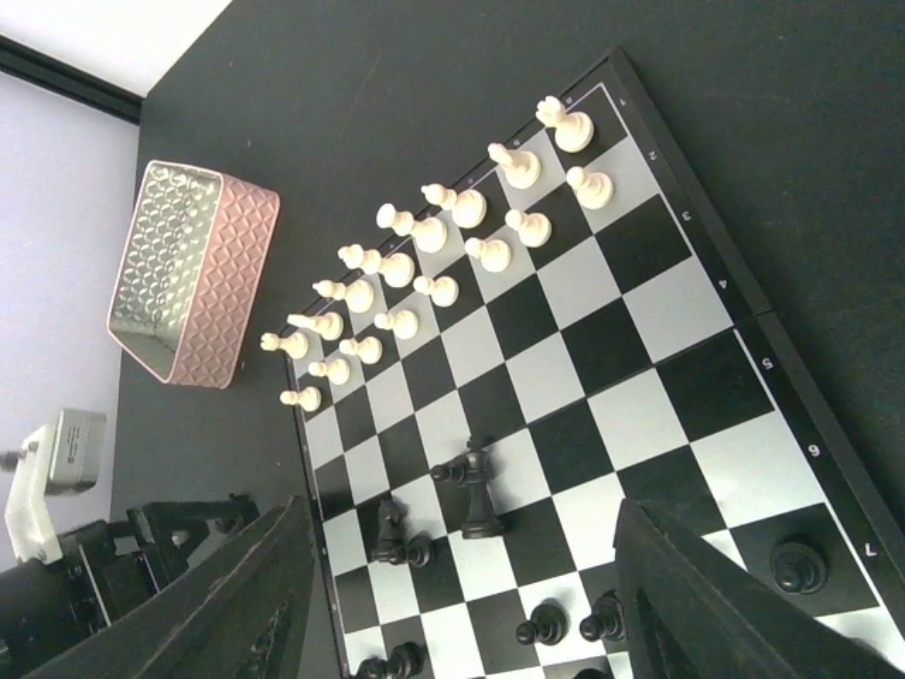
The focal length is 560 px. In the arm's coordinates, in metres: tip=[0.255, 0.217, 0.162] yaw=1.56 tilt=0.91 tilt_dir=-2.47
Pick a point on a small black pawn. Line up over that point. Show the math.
Small black pawn: pixel (547, 623)
Going straight down, the gripper lands at: (703, 491)
Gap right in the image ≈ -0.063 m
Gap up in the image ≈ -0.055 m
Image right, in the arm's axes = (cos(yaw), sin(yaw)) = (cos(1.56), sin(1.56)) = (0.011, 1.000)
Image up, in the arm's axes = (-sin(yaw), cos(yaw)) = (-1.000, 0.011)
Move = gap right × image right + gap up × image up = -0.063 × (0.011, 1.000) + (-0.055) × (-1.000, 0.011) = (0.054, -0.064) m
Target = tip + move = (0.255, 0.217) + (0.054, -0.064) = (0.309, 0.153) m
Length of the move = √(0.054² + (-0.064)²) = 0.084 m
Lined up to begin with (within 0.02 m)? 0.084 ≥ 0.02, so no
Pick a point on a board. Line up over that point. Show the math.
Board: pixel (627, 367)
Going straight down, the gripper lands at: (703, 491)
Gap right in the image ≈ -0.026 m
Gap up in the image ≈ 0.048 m
Image right, in the arm's axes = (cos(yaw), sin(yaw)) = (cos(1.56), sin(1.56)) = (0.011, 1.000)
Image up, in the arm's axes = (-sin(yaw), cos(yaw)) = (-1.000, 0.011)
Move = gap right × image right + gap up × image up = -0.026 × (0.011, 1.000) + 0.048 × (-1.000, 0.011) = (-0.048, -0.025) m
Target = tip + move = (0.255, 0.217) + (-0.048, -0.025) = (0.207, 0.192) m
Length of the move = √((-0.048)² + (-0.025)²) = 0.054 m
Lined up to begin with (within 0.02 m)? 0.054 ≥ 0.02, so no
